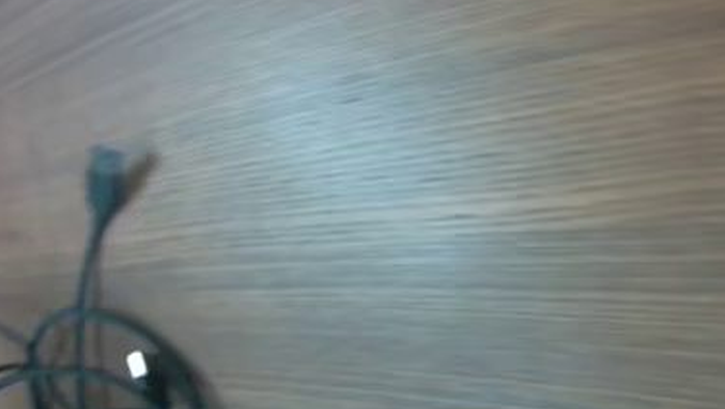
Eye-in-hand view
From where the picture was taken, the point at column 585, row 352 is about 0.184 m away.
The extra depth of the point at column 207, row 33 over the point at column 444, row 72 is 0.068 m.
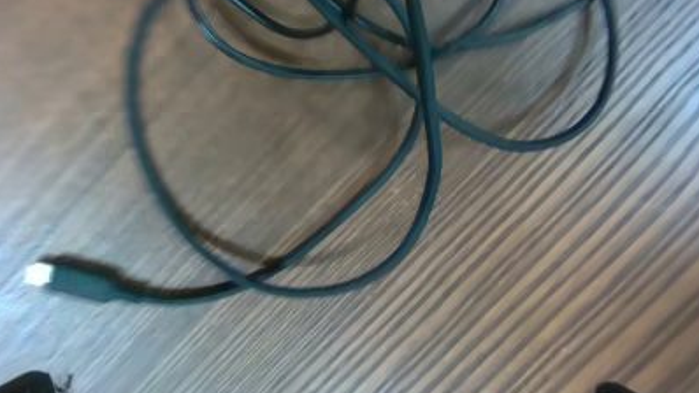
From where the picture was taken, the point at column 137, row 297 is about 0.218 m away.
The extra depth of the point at column 590, row 206 over the point at column 192, row 55 is 0.036 m.
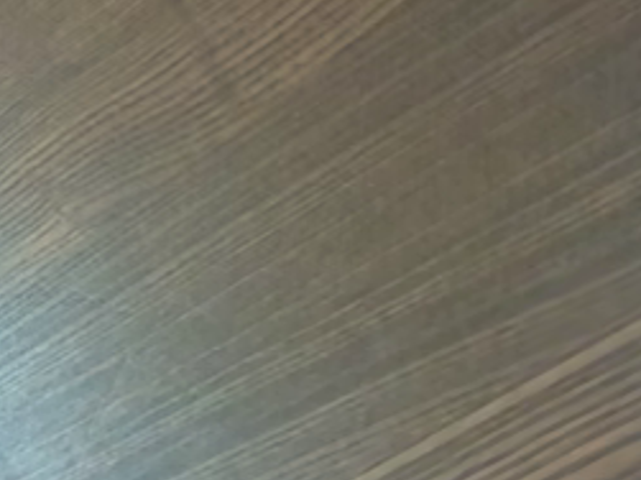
From where the picture was taken, the point at column 509, row 269 is about 0.271 m away.
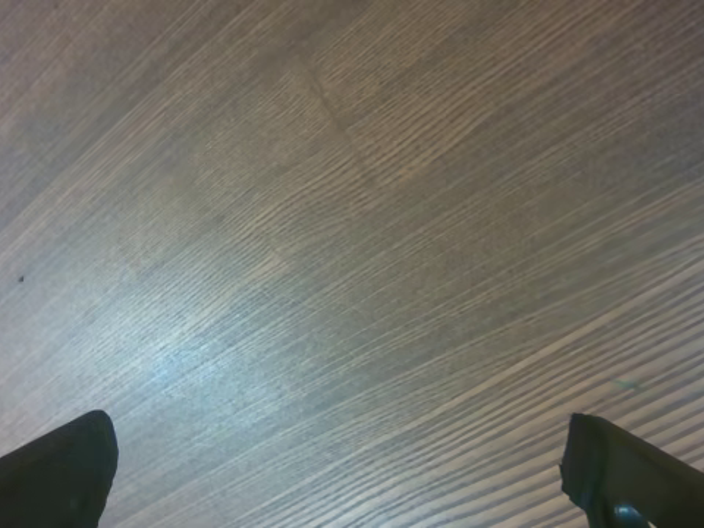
From where the picture was taken, the point at column 358, row 267 is about 0.285 m away.
